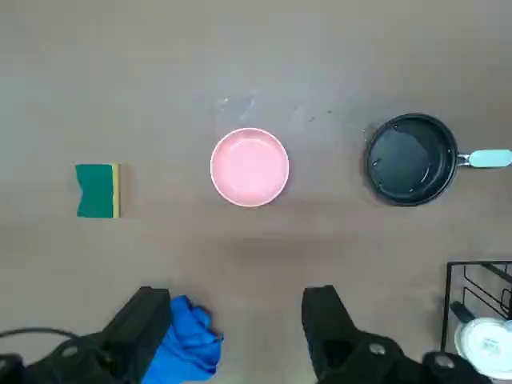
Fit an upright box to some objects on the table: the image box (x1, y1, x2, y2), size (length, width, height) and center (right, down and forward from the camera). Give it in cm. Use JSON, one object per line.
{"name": "pink plate", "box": [210, 128, 289, 207], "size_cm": [13.5, 13.3, 3.7], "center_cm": [-1.0, -4.5, 56.2]}
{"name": "green sponge", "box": [76, 163, 119, 218], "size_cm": [9.7, 7.9, 2.9], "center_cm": [-29.3, -0.3, 58.3]}

